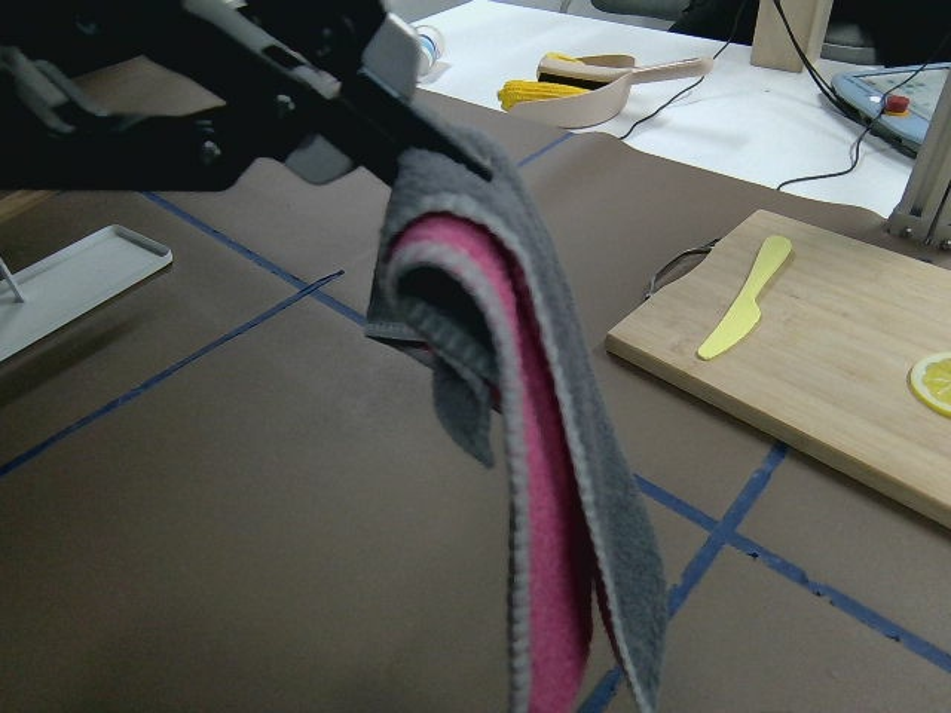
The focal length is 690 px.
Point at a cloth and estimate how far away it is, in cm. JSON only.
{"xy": [483, 337], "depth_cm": 13.2}
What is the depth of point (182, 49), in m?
0.143
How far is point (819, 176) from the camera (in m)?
0.920
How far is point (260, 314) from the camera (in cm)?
59.7
